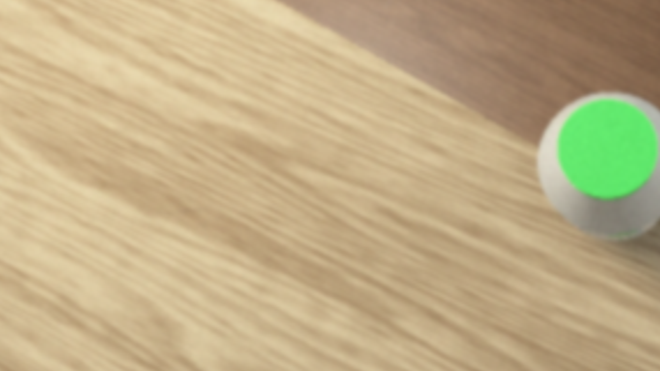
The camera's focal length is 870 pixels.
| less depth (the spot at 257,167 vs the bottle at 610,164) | the bottle at 610,164 |
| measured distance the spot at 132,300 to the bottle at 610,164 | 11 inches |
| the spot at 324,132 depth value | 16 inches |
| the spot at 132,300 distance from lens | 17 inches |
